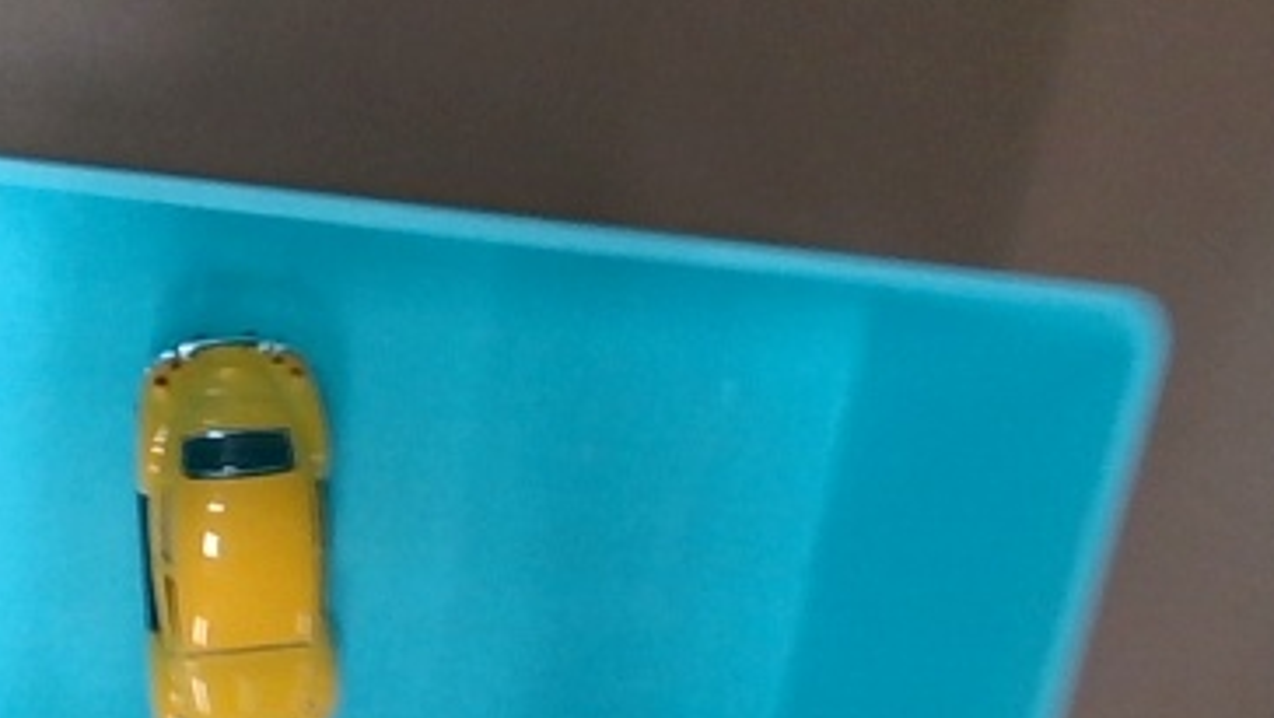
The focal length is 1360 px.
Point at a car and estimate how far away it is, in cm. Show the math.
Location: (239, 548)
Endpoints: (144, 549), (326, 540)
Apparent size = √((326 - 144)² + (549 - 540)²) = 182 px
Actual size ≈ 4.3 cm
Depth = focal length · actual size / apparent size = 1360 · 4.3 / 182 = 32.1 cm
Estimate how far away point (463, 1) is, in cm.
32.9
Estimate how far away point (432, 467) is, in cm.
36.1
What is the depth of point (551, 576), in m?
0.379
